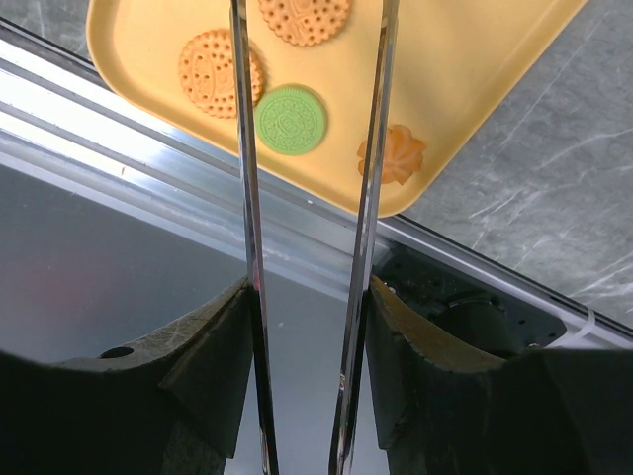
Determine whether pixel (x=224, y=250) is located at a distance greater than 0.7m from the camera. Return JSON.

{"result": false}

